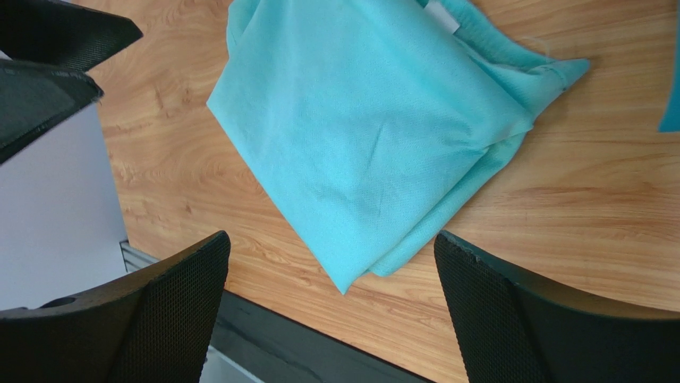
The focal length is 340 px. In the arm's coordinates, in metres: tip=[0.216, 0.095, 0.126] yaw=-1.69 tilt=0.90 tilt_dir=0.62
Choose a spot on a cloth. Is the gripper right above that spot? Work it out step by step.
Cloth: pixel (376, 108)
Spot straight below the gripper: (429, 188)
Offset right in the image ~ -0.043 m
Offset up in the image ~ 0.048 m
Image right, in the arm's axes = (cos(yaw), sin(yaw)) = (cos(-1.69), sin(-1.69)) = (-0.119, -0.993)
Image up, in the arm's axes = (-sin(yaw), cos(yaw)) = (0.993, -0.119)
Move = offset right * image right + offset up * image up = -0.043 * (-0.119, -0.993) + 0.048 * (0.993, -0.119) = (0.053, 0.037) m
New position = tip + move = (0.216, 0.095) + (0.053, 0.037) = (0.269, 0.132) m
Distance to move = sqrt(0.053**2 + 0.037**2) = 0.065 m
Lined up (within 0.02 m)? 0.065 >= 0.02, so no
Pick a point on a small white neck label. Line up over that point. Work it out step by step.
Small white neck label: pixel (452, 24)
Spot straight below the gripper: (429, 188)
Offset right in the image ~ -0.001 m
Offset up in the image ~ 0.098 m
Image right, in the arm's axes = (cos(yaw), sin(yaw)) = (cos(-1.69), sin(-1.69)) = (-0.119, -0.993)
Image up, in the arm's axes = (-sin(yaw), cos(yaw)) = (0.993, -0.119)
Move = offset right * image right + offset up * image up = -0.001 * (-0.119, -0.993) + 0.098 * (0.993, -0.119) = (0.097, -0.011) m
New position = tip + move = (0.216, 0.095) + (0.097, -0.011) = (0.313, 0.084) m
Distance to move = sqrt(0.097**2 + (-0.011)**2) = 0.098 m
Lined up already (within 0.02 m)? 0.098 >= 0.02, so no
